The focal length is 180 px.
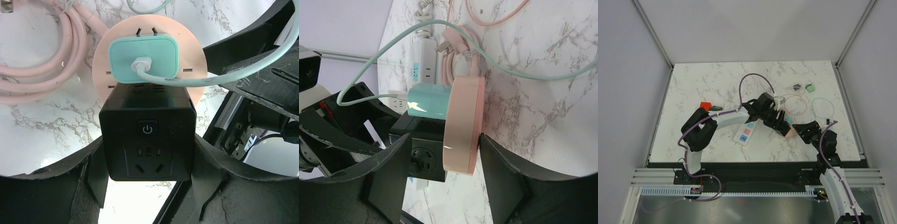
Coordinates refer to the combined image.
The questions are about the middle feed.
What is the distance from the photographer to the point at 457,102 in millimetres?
151

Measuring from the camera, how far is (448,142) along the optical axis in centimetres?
14.8

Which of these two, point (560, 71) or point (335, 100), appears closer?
point (560, 71)

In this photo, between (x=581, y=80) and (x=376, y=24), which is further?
(x=376, y=24)

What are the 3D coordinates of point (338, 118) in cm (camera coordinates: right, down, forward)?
(-12.5, 0.8, 20.9)

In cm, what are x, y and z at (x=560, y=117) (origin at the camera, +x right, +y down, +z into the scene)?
(9.3, 0.4, 14.9)

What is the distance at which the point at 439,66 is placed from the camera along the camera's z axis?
0.336 meters

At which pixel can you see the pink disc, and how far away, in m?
[462, 121], 0.145 m

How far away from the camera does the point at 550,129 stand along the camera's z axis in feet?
0.513

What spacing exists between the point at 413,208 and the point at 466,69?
0.393m

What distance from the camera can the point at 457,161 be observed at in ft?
0.509

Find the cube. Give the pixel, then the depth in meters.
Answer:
(423, 135), 0.174 meters

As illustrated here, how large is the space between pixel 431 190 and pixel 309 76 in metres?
0.289

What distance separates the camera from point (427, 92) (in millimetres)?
177

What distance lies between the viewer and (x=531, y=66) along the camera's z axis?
172 millimetres

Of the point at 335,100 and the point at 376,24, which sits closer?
the point at 335,100

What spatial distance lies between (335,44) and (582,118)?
3.215 feet

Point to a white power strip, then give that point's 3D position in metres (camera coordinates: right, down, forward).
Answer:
[424, 60], at (-0.043, -0.094, 0.333)

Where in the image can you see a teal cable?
(524, 75)

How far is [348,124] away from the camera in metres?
0.219

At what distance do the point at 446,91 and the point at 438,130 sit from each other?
3.9cm
